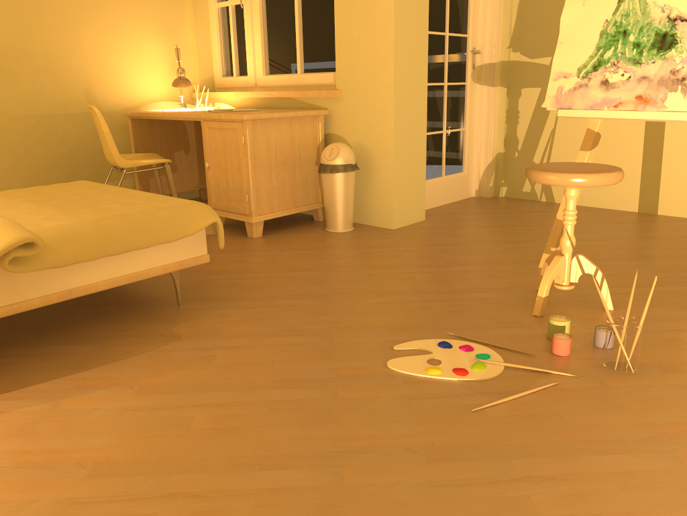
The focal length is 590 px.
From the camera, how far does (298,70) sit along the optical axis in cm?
414

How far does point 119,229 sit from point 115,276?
18 cm

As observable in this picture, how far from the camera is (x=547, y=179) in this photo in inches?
84.8

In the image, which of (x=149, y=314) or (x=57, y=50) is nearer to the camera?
(x=149, y=314)

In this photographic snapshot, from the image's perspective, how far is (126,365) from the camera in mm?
1947

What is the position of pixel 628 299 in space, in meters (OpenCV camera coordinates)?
(1.16, 0.17, 2.43)

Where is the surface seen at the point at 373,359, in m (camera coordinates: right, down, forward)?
(0.10, 0.33, 1.96)

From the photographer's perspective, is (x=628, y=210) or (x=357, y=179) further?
(x=628, y=210)

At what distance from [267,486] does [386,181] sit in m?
2.56

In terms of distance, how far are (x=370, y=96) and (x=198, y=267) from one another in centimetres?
148

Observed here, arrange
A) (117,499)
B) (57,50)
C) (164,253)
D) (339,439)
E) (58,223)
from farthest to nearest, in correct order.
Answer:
1. (57,50)
2. (164,253)
3. (58,223)
4. (339,439)
5. (117,499)

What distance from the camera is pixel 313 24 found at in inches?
157

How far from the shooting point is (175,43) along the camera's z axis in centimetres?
457

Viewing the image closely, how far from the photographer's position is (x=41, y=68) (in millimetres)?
3897

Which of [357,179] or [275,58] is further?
[275,58]

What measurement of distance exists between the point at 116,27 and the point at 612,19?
3.28 m

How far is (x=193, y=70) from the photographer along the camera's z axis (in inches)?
186

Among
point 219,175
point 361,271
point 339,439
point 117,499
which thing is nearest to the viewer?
point 117,499

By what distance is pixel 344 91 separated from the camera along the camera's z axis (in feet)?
12.2

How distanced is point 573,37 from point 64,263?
2.32 m

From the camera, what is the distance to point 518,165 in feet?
14.9

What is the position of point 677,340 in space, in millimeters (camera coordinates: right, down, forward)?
(1151, 283, 2047)

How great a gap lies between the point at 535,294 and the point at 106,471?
1799 millimetres
